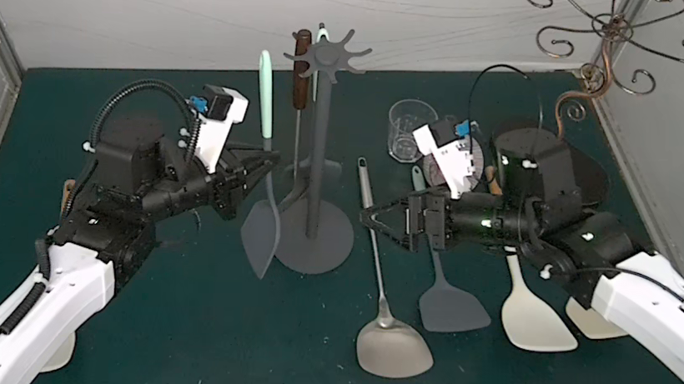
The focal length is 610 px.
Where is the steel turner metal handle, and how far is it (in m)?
(383, 340), 0.885 m
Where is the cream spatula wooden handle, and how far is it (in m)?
(530, 322), 0.883 m
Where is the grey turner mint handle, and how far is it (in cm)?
(445, 308), 89.9 cm
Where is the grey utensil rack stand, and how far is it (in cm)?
(300, 226), 99.4 cm
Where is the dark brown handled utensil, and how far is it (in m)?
(301, 37), 0.708 m
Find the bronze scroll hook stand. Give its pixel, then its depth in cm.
(619, 30), 85.3 cm
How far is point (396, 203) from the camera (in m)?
0.67
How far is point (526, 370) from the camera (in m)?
0.86
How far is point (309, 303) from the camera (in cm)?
92.1
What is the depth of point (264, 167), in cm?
75.5
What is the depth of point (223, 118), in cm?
67.1
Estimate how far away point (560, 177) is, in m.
0.58
